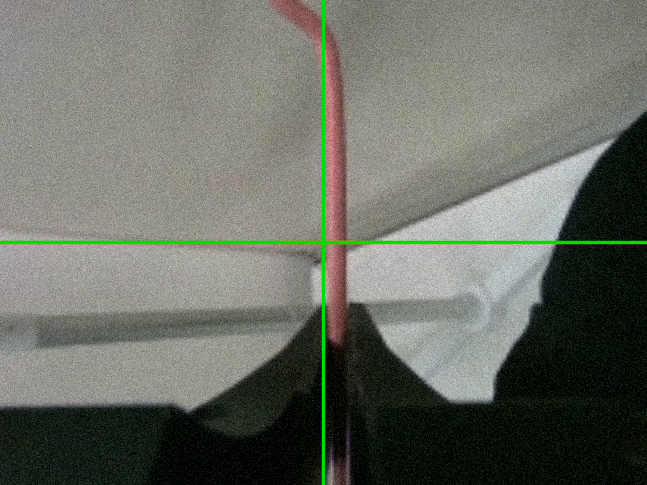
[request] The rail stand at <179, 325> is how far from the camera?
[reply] 387 mm
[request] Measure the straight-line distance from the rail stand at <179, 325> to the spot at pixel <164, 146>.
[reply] 227 mm
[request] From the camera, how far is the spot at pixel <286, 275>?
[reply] 1037 mm
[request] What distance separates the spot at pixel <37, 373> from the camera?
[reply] 799 mm
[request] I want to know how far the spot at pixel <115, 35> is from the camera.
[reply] 362 mm
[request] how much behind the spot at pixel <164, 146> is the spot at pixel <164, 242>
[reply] 398 mm
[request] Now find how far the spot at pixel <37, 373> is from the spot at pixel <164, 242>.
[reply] 285 mm
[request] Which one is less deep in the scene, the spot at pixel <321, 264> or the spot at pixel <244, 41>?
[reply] the spot at pixel <244, 41>
